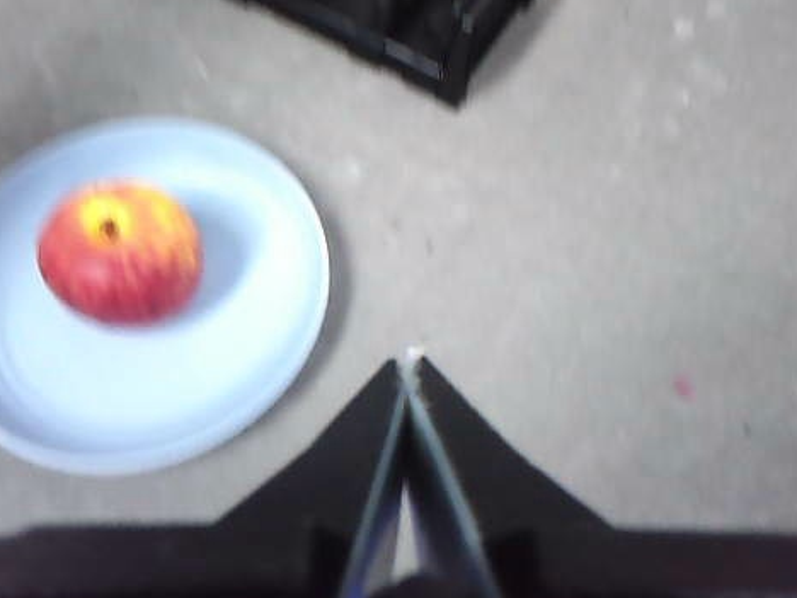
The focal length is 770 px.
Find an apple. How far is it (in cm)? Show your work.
Location: (118, 247)
Edge pixels: (120, 181), (120, 322)
Apparent size = 322 - 181 = 141 px
Actual size ≈ 6.8 cm
Distance from the camera = focal length × actual size / apparent size = 770 × 6.8 / 141 = 37.1 cm
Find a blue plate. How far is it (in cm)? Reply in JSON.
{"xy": [80, 394], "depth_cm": 39.5}
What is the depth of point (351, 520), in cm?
7.9
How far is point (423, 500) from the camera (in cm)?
10.7
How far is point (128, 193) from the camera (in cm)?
37.3
